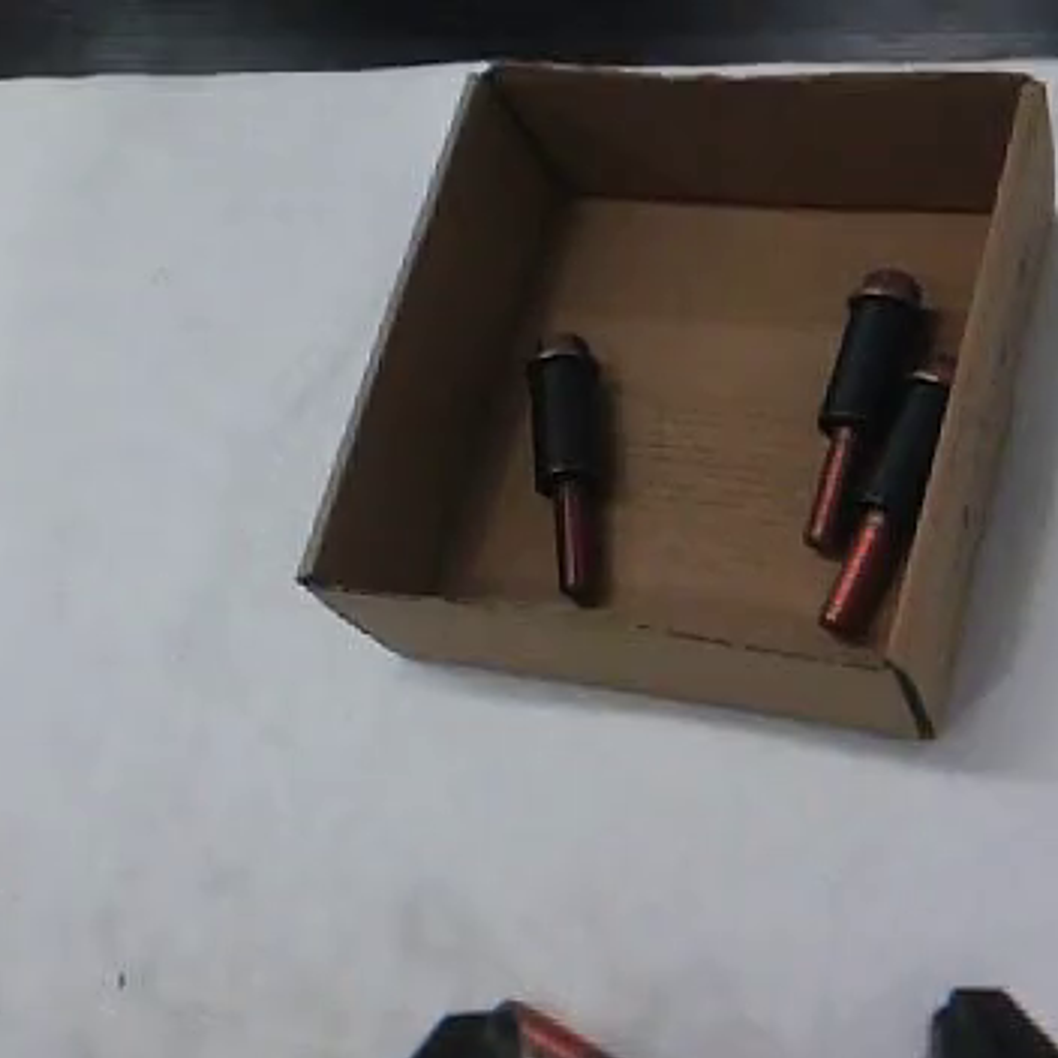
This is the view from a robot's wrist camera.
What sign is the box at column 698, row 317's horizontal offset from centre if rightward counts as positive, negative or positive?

positive

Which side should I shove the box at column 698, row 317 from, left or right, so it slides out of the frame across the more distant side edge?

right

